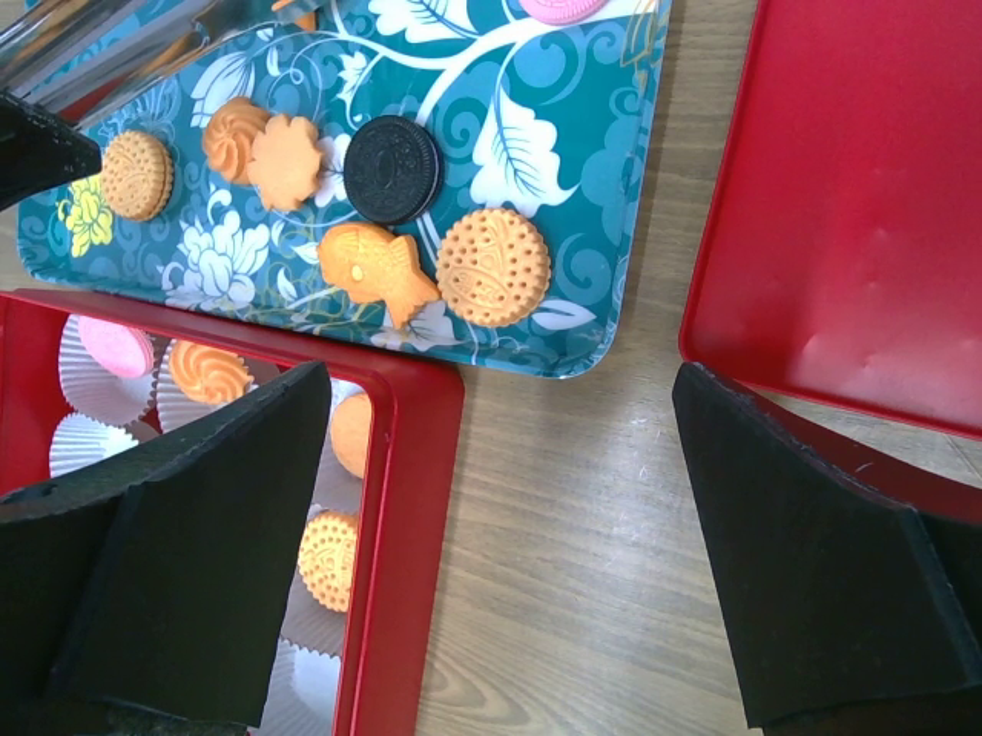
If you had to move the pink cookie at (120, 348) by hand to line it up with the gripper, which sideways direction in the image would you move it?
Right.

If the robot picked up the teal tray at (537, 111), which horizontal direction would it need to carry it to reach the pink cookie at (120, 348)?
Left.

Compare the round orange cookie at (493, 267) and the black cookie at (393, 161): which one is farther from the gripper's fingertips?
The black cookie.

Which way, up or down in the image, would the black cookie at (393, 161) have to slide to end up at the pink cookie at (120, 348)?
Down.

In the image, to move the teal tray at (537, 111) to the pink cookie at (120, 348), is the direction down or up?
Down.

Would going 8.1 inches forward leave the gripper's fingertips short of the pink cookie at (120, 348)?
No.

